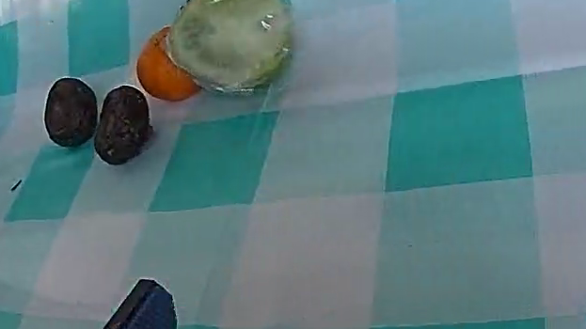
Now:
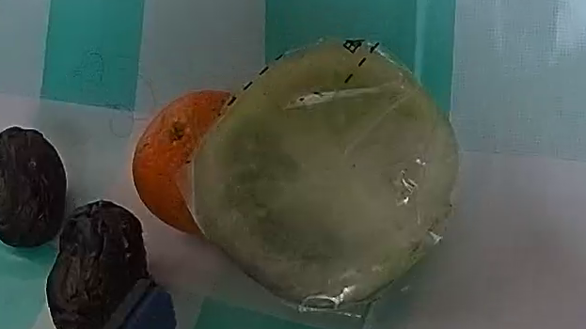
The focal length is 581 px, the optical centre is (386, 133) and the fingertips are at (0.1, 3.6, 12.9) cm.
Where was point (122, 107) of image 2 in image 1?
[124, 64]
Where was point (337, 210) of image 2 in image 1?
[235, 43]
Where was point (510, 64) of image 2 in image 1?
out of view
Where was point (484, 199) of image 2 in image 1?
[314, 38]
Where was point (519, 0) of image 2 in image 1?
out of view
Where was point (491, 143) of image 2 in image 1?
[314, 12]
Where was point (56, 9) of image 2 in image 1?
[73, 25]
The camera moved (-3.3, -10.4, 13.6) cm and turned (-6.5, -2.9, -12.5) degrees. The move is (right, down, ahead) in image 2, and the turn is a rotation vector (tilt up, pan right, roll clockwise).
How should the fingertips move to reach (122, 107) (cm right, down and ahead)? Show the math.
Match in image 1: (124, 64)
Lens distortion: too large to triangulate
Depth by eye ≈ 19.8 cm
Right of the camera ≈ -9.7 cm
Down from the camera ≈ -1.0 cm
Offset = (right, down, depth) - fingertips = (-9.7, -1.0, 19.8) - (0.1, 3.6, 12.9) = (-9.8, -4.6, 6.9) cm
Would the fingertips close on that exact spot? no
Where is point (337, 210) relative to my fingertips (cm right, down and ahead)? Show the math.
Match in image 1: (235, 43)
Lens distortion: small
Without the rotation = (235, 43) rotated by (6.5, 2.9, 12.5) degrees = (293, -52)
Disparity in y = -52 - 210 = -262 px
Pixels from centre = -52 - 133 = -185 px
Depth = (focal length · move down - pixels from centre · move ahead) / disparity = (581 · (-10.4) - (-185) · 13.6) / (-262) = (-6042.4 - (-2516)) / (-262) = -3526.4 / (-262) = 13.5 cm
Right of the camera = (x - centre x) · depth / focal length = (337 - 386) · 13.5 / 581 = -1.1 cm
Down from the camera = (y - centre y) · depth / focal length = (210 - 133) · 13.5 / 581 = 1.8 cm
Offset = (right, down, depth) - fingertips = (-1.1, 1.8, 13.5) - (0.1, 3.6, 12.9) = (-1.2, -1.8, 0.6) cm
Would the fingertips close on that exact spot? maybe
